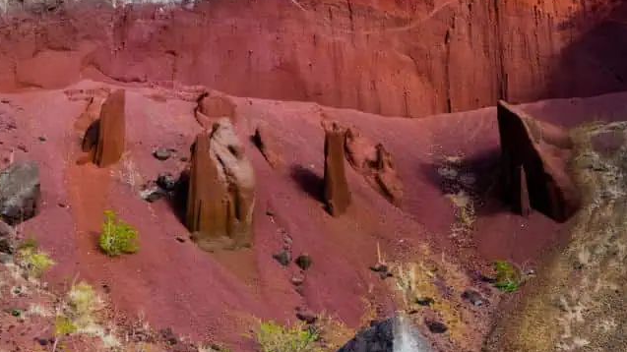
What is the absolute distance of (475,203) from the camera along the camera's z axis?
2059 centimetres

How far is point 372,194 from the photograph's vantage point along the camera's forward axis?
2005 cm

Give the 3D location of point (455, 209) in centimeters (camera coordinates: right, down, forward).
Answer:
(379, 91, 2045)

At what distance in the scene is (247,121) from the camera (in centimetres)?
2083

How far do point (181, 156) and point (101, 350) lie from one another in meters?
6.59

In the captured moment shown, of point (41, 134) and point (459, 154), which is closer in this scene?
point (41, 134)

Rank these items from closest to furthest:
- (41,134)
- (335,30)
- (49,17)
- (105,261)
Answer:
(105,261)
(41,134)
(49,17)
(335,30)

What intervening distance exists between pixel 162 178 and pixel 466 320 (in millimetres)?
7447

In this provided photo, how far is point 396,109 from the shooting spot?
24.5 m

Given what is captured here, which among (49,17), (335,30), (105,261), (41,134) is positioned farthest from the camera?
(335,30)

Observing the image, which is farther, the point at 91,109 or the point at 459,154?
the point at 459,154

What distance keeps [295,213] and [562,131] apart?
851 cm

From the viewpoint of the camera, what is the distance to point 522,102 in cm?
2418

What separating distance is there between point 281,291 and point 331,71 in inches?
397

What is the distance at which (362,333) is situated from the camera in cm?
946

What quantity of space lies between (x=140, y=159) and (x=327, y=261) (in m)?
4.86

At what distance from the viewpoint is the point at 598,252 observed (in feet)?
57.0

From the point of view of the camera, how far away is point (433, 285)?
1781 centimetres

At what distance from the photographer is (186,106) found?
20.6m

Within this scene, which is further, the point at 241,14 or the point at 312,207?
the point at 241,14

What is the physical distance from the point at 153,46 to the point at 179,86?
1367mm

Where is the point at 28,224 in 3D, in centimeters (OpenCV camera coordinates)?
(-551, 95, 1488)

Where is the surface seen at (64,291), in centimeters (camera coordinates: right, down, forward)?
(-441, 205, 1361)
